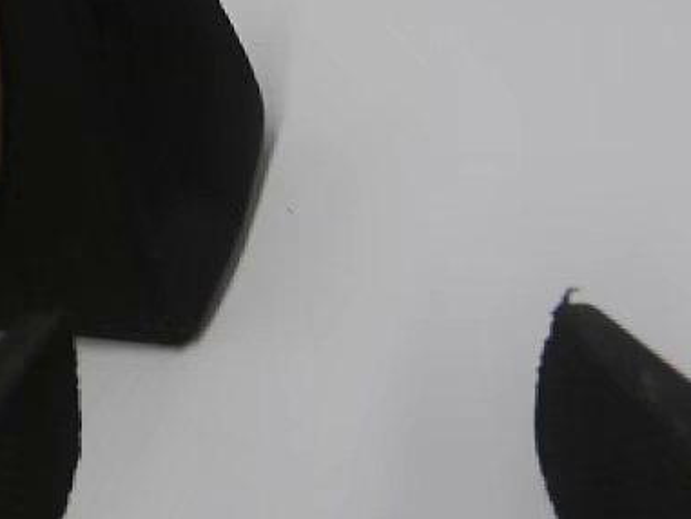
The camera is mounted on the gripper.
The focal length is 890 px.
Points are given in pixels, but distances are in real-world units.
Measured point to point, the spot at pixel (42, 222) and the spot at pixel (229, 224) are 8.6 cm apart.
Seen from the camera, of the spot at pixel (124, 362) and the spot at pixel (66, 354) the further one is the spot at pixel (124, 362).
The spot at pixel (229, 224) is farther from the camera than the spot at pixel (622, 472) by 31.3 cm.
The distance from the camera to the spot at pixel (501, 26) is 48.3 cm.
The z-distance from the camera to the spot at pixel (42, 222) is 36.2 cm.
